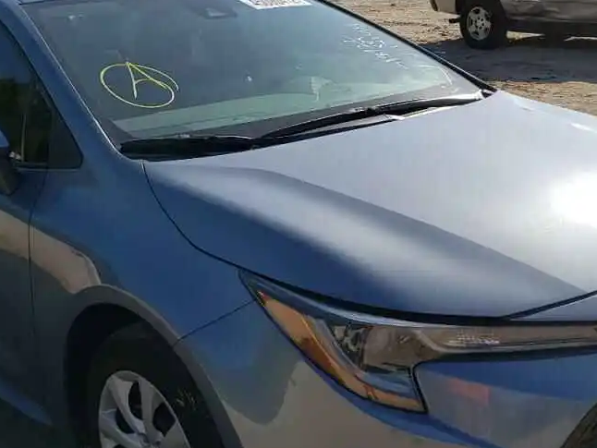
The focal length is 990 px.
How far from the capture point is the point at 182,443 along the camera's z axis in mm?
2611

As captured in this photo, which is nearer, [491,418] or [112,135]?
[491,418]

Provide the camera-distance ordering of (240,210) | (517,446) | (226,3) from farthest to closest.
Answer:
(226,3), (240,210), (517,446)

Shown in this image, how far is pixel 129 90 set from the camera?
10.6 feet

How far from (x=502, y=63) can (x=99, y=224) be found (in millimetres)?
10463

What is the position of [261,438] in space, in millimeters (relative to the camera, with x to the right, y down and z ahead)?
(-88, 507, 2330)

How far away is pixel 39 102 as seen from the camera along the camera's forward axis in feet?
10.5

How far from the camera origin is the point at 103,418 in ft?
9.43

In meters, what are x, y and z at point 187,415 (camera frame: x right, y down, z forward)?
(-0.28, 0.49, 2.51)

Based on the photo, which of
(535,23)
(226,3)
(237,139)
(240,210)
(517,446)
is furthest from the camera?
(535,23)

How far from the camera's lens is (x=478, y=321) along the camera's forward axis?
2203mm

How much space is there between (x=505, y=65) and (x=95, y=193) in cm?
1021

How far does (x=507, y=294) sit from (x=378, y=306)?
0.98ft

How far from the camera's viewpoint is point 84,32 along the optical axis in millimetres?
3433

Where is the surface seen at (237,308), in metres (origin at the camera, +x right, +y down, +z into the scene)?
(-0.15, 0.20, 2.38)

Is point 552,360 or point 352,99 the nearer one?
point 552,360

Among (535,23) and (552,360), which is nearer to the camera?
(552,360)

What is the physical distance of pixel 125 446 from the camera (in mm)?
2831

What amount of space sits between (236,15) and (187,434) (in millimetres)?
1861

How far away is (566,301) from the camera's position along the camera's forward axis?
2250 mm

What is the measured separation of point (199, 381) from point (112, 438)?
1.92 feet

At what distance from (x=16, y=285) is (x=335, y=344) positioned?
135 centimetres

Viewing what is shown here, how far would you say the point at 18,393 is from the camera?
331cm
